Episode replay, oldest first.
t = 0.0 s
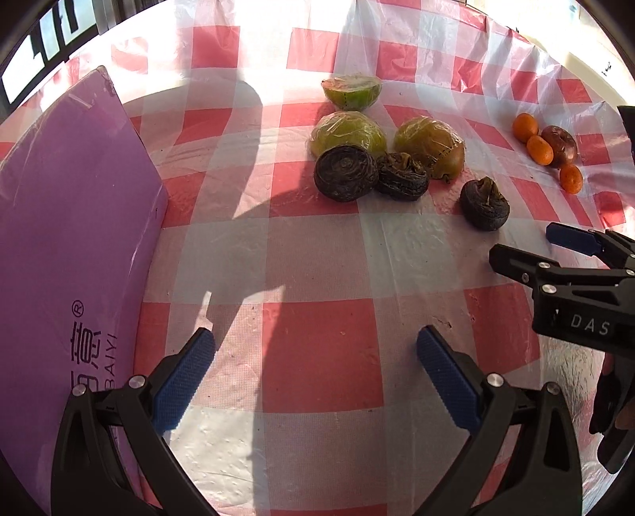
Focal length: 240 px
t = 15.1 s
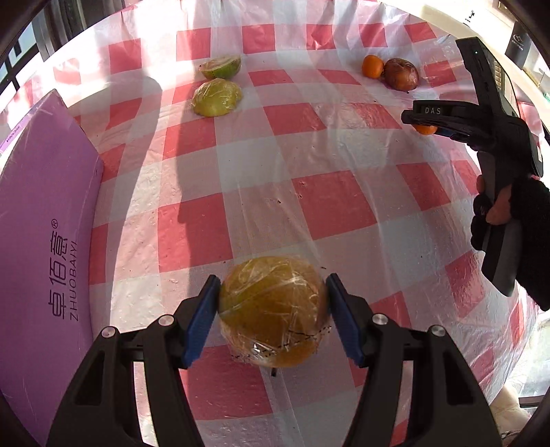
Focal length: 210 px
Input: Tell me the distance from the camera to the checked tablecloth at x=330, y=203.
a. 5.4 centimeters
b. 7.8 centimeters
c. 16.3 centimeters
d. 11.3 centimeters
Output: c.
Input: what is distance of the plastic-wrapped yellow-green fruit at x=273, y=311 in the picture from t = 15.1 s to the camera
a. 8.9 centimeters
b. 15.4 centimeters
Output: a.
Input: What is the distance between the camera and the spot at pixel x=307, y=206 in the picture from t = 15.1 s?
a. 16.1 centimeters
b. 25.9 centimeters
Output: a.
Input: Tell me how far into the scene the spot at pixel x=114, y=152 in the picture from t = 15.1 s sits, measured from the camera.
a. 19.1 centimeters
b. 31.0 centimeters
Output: a.
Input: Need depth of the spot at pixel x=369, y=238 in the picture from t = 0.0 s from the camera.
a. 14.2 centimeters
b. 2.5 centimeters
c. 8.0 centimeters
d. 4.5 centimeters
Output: a.
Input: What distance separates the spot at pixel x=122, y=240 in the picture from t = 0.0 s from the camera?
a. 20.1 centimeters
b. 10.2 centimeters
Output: b.
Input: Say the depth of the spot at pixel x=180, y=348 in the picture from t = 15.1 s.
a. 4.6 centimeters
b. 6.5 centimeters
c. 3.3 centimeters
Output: b.
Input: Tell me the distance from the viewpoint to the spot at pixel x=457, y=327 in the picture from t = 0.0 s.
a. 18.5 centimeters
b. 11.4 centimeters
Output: b.
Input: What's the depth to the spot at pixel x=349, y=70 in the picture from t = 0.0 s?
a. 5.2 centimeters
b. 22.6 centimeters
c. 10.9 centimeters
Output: b.
